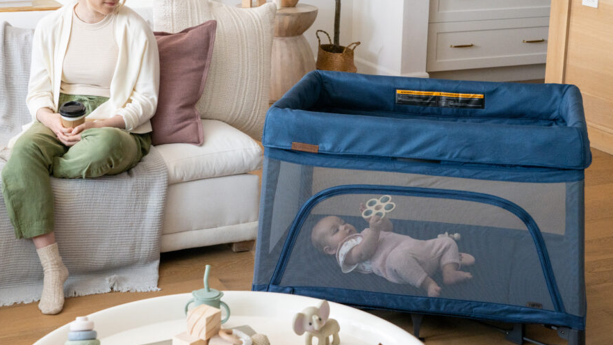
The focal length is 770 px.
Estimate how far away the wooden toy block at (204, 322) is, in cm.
132.9
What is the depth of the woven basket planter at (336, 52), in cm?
448.4
